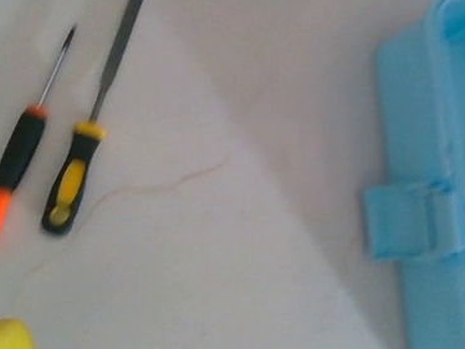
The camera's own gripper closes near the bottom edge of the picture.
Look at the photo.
The left-right offset of the yellow-and-black-handled screwdriver at (65, 198) with respect to the end effector is 10.8 cm to the left.
Measured along the approach axis, the fingertips are short of the yellow-and-black-handled screwdriver at (65, 198) by 14.6 cm.
